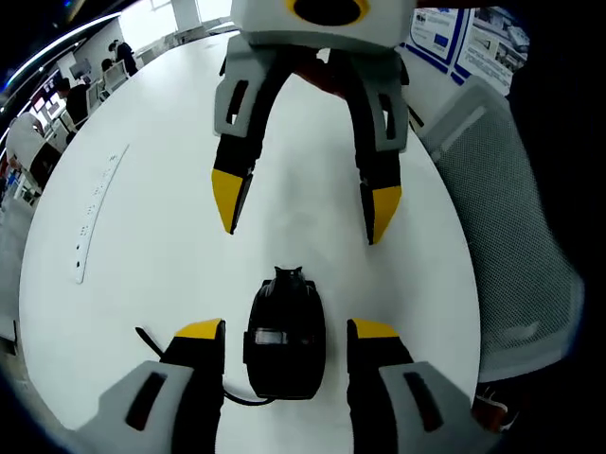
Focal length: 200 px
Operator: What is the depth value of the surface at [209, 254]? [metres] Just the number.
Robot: 0.193
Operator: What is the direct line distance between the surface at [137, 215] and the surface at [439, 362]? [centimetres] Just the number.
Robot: 42.2
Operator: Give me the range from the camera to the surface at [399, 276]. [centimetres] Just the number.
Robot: 18.8
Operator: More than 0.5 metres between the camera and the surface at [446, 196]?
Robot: no
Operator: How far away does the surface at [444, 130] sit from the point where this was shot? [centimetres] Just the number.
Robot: 24.9
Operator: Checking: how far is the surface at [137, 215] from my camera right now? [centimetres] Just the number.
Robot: 21.2
